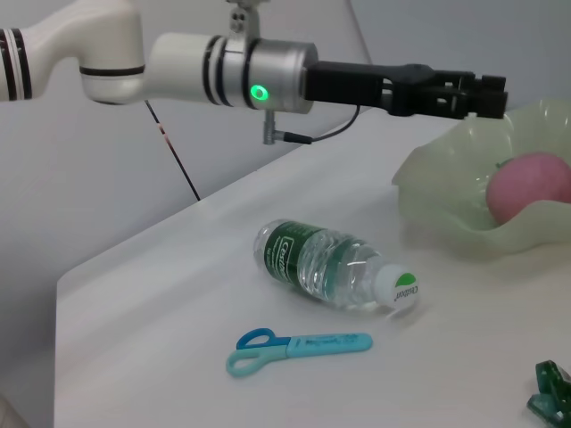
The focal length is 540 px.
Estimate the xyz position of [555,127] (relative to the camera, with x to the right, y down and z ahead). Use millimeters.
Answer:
(250, -84, 518)

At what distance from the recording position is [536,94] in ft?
2.071

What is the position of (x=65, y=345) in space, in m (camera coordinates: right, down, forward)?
(-0.249, 0.143, 0.601)

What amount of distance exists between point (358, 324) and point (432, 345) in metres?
0.069

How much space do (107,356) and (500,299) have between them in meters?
0.376

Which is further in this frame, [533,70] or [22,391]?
[22,391]

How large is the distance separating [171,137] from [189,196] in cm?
10.1

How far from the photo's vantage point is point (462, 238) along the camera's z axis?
1.372 feet

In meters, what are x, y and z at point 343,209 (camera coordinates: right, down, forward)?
(0.060, -0.006, 0.629)

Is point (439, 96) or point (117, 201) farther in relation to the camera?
point (117, 201)

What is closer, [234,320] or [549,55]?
[234,320]

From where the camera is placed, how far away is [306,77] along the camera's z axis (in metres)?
0.429

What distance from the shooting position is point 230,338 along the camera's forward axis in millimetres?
485

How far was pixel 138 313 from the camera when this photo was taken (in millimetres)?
601

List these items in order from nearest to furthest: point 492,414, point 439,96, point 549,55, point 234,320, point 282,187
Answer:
point 492,414 → point 439,96 → point 234,320 → point 549,55 → point 282,187

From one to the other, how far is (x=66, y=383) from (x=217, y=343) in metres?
0.163

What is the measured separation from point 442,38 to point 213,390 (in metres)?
0.541

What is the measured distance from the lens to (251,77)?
43.5cm

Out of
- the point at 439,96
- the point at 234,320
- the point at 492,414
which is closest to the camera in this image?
the point at 492,414

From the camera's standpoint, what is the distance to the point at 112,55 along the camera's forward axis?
0.441 meters

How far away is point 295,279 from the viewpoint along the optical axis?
464 millimetres

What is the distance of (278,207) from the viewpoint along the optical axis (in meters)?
0.713

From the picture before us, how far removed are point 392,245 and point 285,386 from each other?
18.2 centimetres
